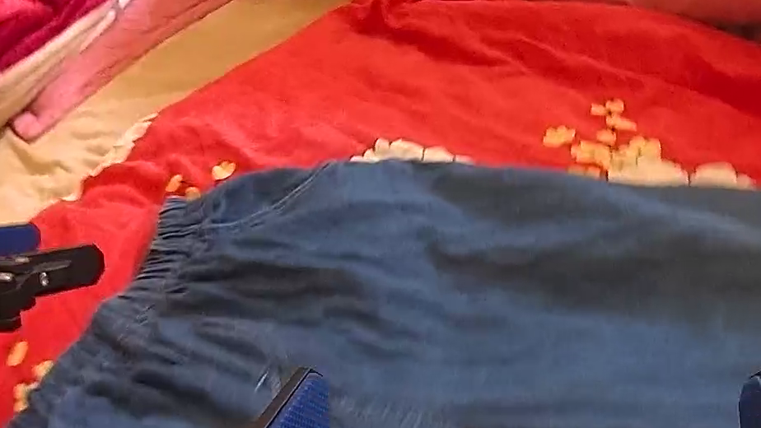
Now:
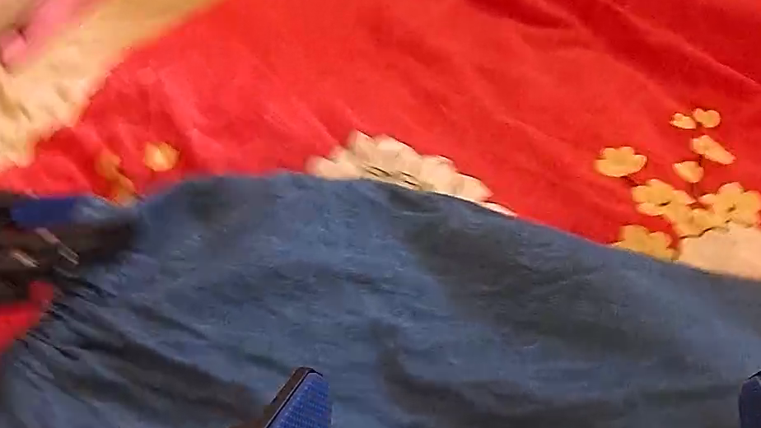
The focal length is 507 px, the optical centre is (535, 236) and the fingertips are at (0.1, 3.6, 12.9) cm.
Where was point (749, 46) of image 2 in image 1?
[638, 54]
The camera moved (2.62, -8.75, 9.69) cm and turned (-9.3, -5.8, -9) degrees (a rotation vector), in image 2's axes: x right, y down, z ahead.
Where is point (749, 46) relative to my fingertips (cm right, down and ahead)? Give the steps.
Same point in image 1: (638, 54)
Lens distortion: too large to triangulate
Estimated depth ≈ 28.9 cm
Right of the camera ≈ 13.7 cm
Down from the camera ≈ -12.2 cm
From the fingertips = (right, down, depth) − fingertips = (13.7, -12.2, 28.9) − (0.1, 3.6, 12.9) = (13.6, -15.8, 16.0) cm
Between the fingers? no
